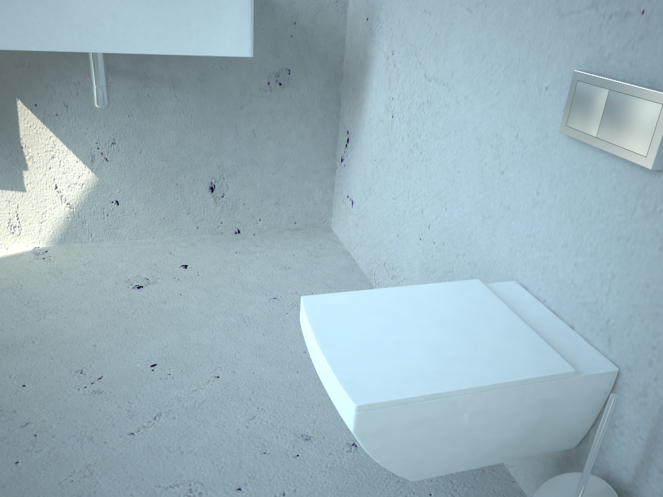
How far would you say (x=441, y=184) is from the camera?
138 centimetres

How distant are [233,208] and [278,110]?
1.28 feet

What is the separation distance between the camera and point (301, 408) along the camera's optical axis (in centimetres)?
132

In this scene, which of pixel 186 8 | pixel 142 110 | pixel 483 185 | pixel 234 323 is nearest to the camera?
pixel 483 185

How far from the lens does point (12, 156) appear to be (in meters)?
1.80

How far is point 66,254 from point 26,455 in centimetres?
90

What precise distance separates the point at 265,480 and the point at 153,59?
4.33ft

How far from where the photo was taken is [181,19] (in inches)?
55.6

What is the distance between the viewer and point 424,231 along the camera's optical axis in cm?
149

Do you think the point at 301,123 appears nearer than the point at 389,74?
No

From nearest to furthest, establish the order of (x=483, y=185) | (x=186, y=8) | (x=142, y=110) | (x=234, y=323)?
(x=483, y=185) < (x=186, y=8) < (x=234, y=323) < (x=142, y=110)

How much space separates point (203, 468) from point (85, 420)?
0.30 meters

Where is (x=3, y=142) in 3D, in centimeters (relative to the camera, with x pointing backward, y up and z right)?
(-178, 33, -102)

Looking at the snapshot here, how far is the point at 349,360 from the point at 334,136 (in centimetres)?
138

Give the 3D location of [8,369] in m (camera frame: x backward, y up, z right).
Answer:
(-1.37, -0.29, -0.77)

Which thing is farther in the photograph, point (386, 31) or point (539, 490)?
point (386, 31)

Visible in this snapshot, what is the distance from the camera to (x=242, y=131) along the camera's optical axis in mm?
1985

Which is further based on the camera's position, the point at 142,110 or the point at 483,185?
the point at 142,110

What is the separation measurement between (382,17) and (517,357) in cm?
114

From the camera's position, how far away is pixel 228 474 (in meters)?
1.13

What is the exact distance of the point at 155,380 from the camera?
4.49 feet

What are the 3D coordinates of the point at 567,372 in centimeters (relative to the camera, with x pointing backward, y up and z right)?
(-85, -18, 35)

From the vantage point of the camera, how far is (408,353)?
0.86 meters
